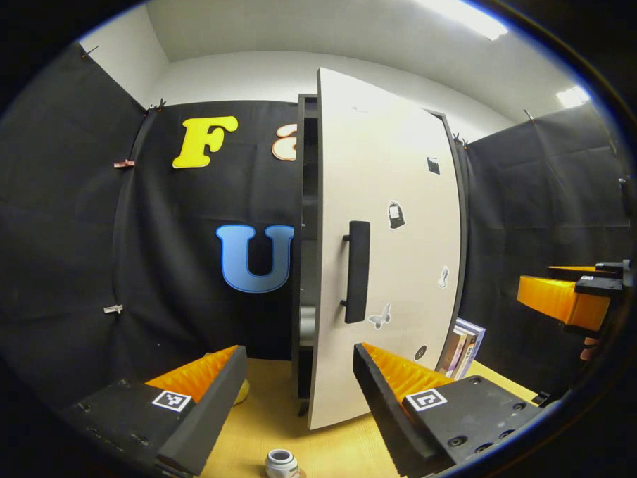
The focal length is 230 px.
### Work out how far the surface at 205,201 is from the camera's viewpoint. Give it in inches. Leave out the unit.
33.7

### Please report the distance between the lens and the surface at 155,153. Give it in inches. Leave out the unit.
31.9

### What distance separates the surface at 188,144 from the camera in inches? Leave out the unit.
33.7

